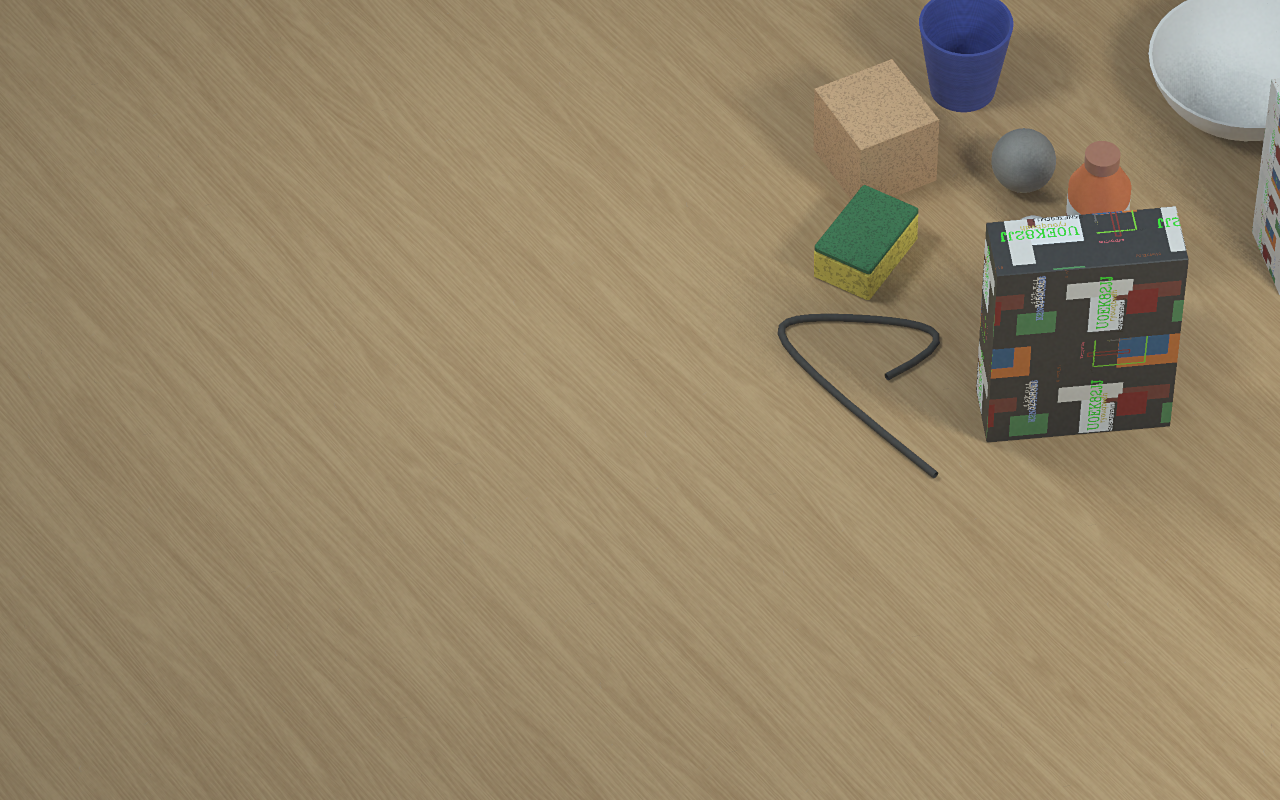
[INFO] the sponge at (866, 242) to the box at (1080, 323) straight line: 0.27 m
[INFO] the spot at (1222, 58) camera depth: 4.08 m
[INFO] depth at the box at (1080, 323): 3.69 m
